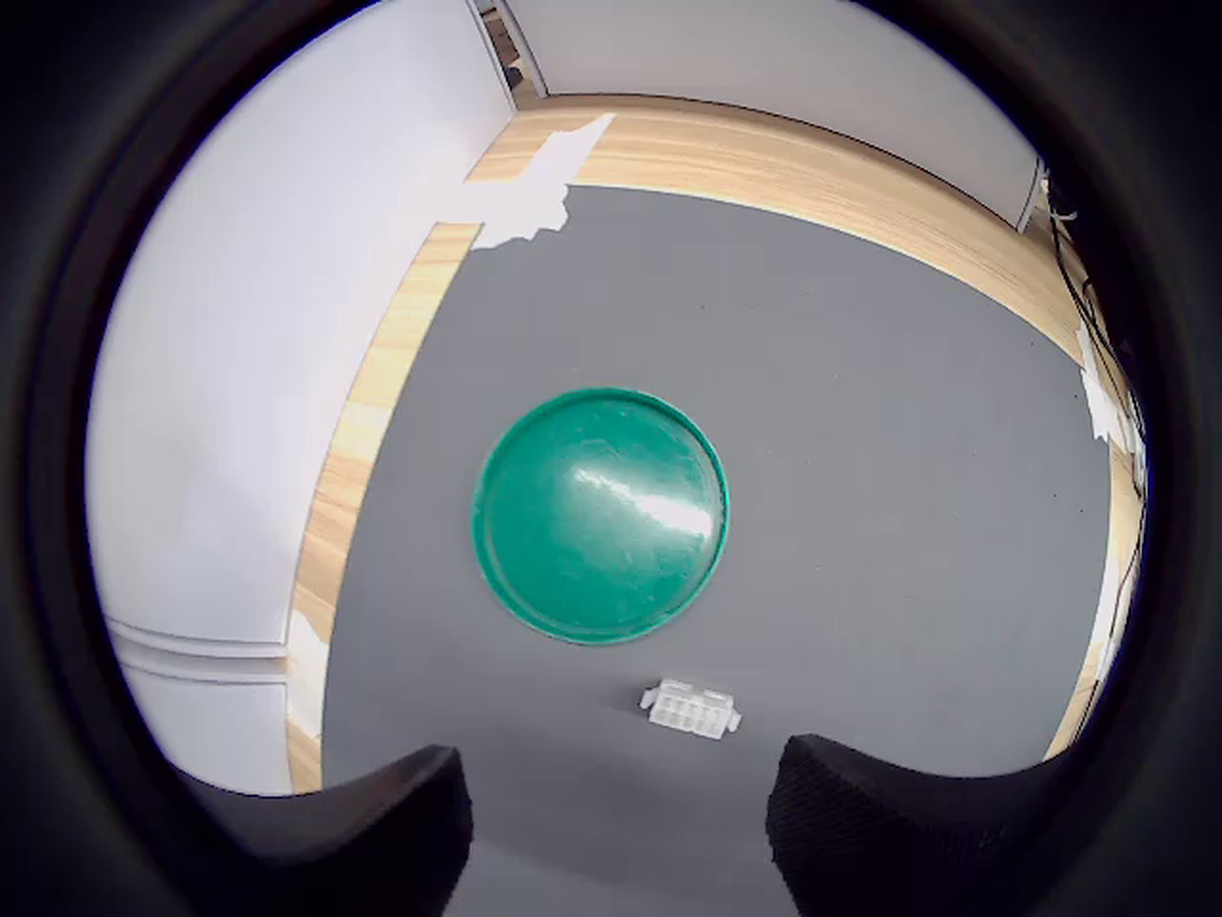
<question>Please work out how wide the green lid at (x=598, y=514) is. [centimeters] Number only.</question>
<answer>8.8</answer>
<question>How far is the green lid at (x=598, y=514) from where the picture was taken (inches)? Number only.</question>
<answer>7.1</answer>
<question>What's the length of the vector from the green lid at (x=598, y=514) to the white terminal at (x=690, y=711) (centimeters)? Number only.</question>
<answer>7.3</answer>
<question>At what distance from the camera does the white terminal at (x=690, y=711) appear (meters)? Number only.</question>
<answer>0.143</answer>
